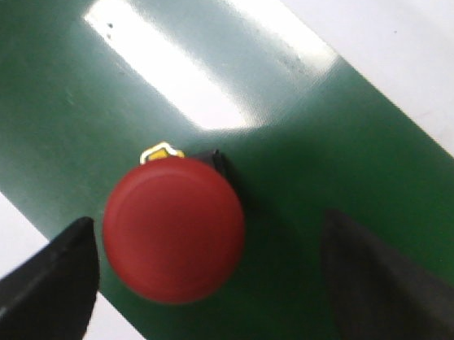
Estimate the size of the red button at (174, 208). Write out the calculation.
Actual size ~ 3.4 cm
Edges: (174, 157), (174, 302)
Size in pixels = 302 - 157 = 145 px
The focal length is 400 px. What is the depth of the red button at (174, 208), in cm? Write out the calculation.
Distance = focal length * actual size / size in pixels = 400 * 3.4 / 145 = 9.4 cm
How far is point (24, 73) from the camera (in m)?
0.184
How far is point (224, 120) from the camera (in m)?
0.177
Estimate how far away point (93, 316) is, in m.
0.252
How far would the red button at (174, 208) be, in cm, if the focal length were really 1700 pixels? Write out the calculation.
Distance = focal length * actual size / size in pixels = 1700 * 3.4 / 145 = 39.9 cm
